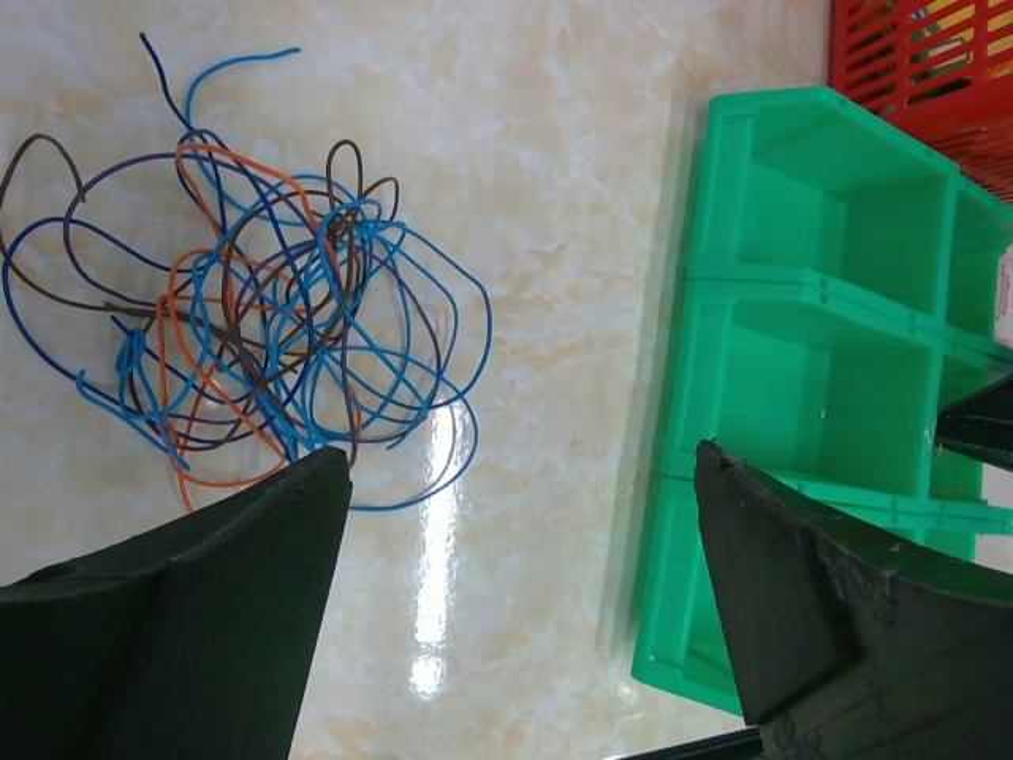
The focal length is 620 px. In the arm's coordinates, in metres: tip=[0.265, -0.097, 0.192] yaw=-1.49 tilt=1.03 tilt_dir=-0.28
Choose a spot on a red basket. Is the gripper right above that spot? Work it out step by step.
Red basket: at (926, 64)
Where the gripper would land: (340, 438)
Offset right in the image ~ 0.362 m
Offset up in the image ~ 0.247 m
Image right, in the arm's axes = (cos(yaw), sin(yaw)) = (cos(-1.49), sin(-1.49)) = (0.081, -0.997)
Image up, in the arm's axes = (-sin(yaw), cos(yaw)) = (0.997, 0.081)
Move = offset right * image right + offset up * image up = 0.362 * (0.081, -0.997) + 0.247 * (0.997, 0.081) = (0.276, -0.341) m
Target = tip + move = (0.265, -0.097) + (0.276, -0.341) = (0.541, -0.438) m
Distance to move = sqrt(0.276**2 + (-0.341)**2) = 0.439 m
Lined up (within 0.02 m)? 0.439 >= 0.02, so no
